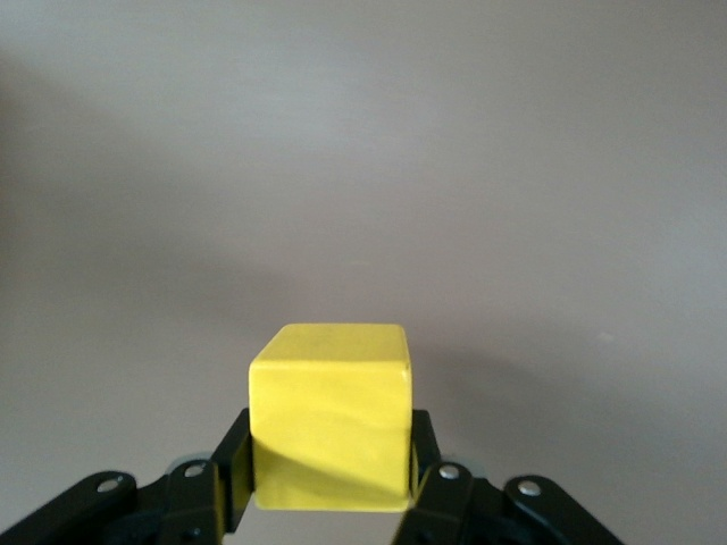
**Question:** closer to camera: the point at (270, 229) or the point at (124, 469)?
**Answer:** point at (270, 229)

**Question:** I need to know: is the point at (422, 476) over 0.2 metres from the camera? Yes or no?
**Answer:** no

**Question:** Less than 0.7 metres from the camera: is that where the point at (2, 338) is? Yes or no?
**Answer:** yes

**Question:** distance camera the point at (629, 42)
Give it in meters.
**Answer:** 0.264

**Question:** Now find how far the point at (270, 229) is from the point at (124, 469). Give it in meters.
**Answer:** 0.243

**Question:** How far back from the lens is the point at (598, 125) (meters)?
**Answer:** 0.273

